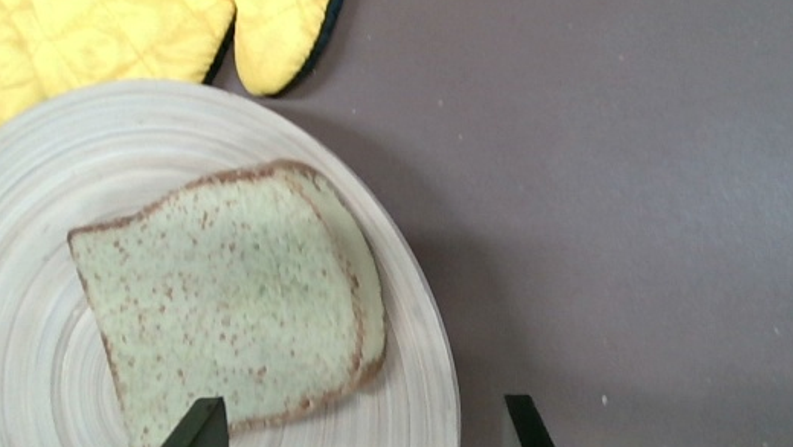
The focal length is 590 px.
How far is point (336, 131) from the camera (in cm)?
29.1
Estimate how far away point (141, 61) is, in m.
0.296
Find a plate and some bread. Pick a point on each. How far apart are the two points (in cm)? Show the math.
Plate: at (5, 292), depth ≈ 29.9 cm
Bread: at (215, 307), depth ≈ 25.9 cm
Gap in the image plane ≈ 12.1 cm
Depth gap = 29.9 - 25.9 = 4.0 cm
Straight-line distance = sqrt(gap in the image plane^2 + depth gap^2) = sqrt(12.1^2 + 4.0^2) = 12.7 cm
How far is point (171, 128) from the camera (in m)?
0.273
